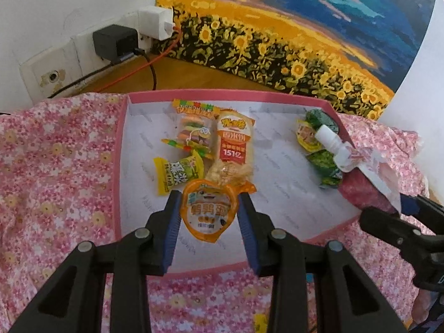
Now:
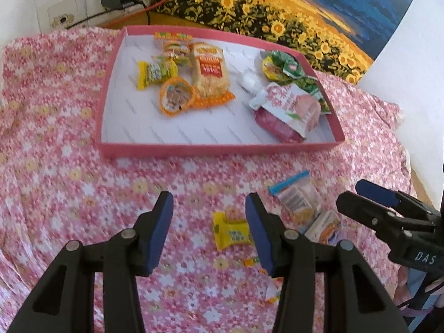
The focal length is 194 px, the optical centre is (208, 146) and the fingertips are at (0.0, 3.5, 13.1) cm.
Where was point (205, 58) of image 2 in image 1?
[229, 135]
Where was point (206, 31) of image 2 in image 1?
[226, 92]
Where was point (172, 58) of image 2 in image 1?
[194, 147]
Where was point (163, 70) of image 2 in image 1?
[188, 171]
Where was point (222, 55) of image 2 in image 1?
[250, 130]
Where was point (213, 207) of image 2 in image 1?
[253, 308]
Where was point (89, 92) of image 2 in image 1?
[96, 187]
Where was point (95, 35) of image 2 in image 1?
[91, 104]
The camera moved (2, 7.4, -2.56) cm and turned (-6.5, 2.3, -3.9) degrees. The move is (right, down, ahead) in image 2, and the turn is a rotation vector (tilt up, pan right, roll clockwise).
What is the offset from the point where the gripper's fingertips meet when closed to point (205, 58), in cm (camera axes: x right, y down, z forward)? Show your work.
Same point in image 1: (229, 135)
Lens distortion: too large to triangulate
Estimated depth ~ 21.2 cm
Right of the camera ~ -0.3 cm
Down from the camera ~ -10.4 cm
Offset = (right, down, depth) - fingertips = (-0.3, -10.4, 21.2) - (0.0, 3.5, 13.1) = (-0.3, -13.9, 8.1) cm
Between the fingers? no
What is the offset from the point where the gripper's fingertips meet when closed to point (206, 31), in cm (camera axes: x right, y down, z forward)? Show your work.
Same point in image 1: (226, 92)
Lens distortion: too large to triangulate
Estimated depth ~ 23.4 cm
Right of the camera ~ -0.2 cm
Down from the camera ~ -15.9 cm
Offset = (right, down, depth) - fingertips = (-0.2, -15.9, 23.4) - (0.0, 3.5, 13.1) = (-0.2, -19.4, 10.3) cm
Between the fingers? no
